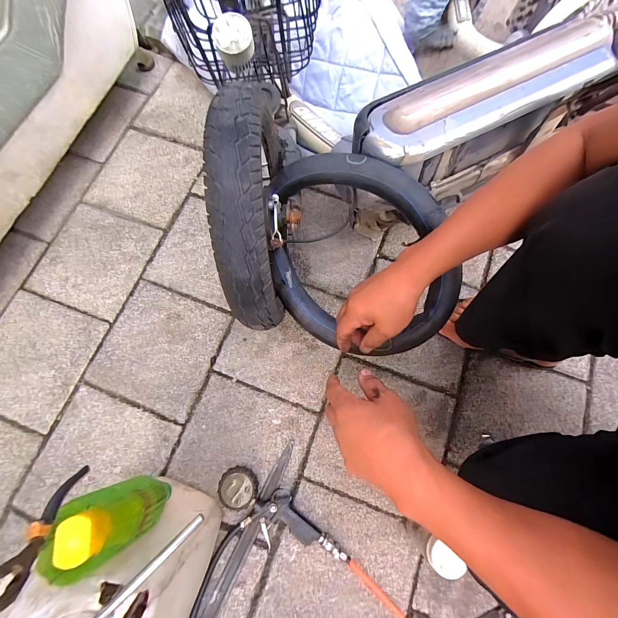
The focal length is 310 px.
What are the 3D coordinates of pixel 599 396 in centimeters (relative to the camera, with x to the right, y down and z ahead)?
(59.5, 17.9, 62.6)

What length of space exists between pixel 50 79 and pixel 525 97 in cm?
88.6

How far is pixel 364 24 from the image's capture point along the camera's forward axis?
0.75 m

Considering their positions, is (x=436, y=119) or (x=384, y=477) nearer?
(x=384, y=477)

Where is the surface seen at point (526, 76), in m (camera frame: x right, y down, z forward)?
(0.365, -0.391, 0.513)

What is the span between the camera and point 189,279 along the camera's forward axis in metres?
0.71

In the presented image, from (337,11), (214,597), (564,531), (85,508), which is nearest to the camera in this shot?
(564,531)

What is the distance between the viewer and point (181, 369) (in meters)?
0.65

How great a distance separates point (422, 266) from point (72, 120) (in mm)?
836

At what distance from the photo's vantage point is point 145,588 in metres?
0.32

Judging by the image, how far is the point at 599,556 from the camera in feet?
0.80

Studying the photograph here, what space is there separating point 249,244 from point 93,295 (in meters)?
0.55

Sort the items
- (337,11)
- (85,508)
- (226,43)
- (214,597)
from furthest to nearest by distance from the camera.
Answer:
(337,11) > (214,597) > (226,43) > (85,508)

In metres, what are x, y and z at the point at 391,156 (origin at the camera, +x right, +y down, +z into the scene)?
(0.130, -0.241, 0.481)

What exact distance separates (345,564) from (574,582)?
420 mm

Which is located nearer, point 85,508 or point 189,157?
point 85,508

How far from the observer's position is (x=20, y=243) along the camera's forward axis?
0.72 metres

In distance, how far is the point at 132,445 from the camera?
0.60 m

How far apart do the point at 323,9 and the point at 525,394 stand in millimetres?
1026

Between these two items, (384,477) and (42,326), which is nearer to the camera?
(384,477)

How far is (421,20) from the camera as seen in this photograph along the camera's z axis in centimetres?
77.6

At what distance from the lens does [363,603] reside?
52.5 cm

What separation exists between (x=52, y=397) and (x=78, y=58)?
0.72 m
